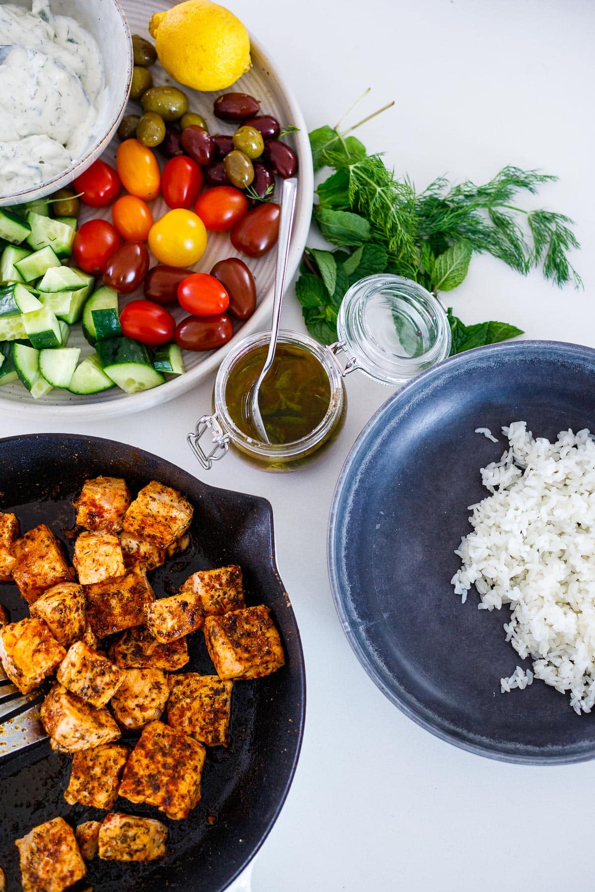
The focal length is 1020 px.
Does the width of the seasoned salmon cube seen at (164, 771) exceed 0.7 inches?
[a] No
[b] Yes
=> b
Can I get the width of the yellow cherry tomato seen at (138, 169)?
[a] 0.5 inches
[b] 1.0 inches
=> b
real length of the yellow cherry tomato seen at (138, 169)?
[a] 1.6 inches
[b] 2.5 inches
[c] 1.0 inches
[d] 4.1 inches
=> a
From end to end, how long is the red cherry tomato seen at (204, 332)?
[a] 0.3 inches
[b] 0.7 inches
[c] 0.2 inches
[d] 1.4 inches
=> d
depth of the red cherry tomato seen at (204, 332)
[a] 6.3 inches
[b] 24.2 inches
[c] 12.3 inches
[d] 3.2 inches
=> b
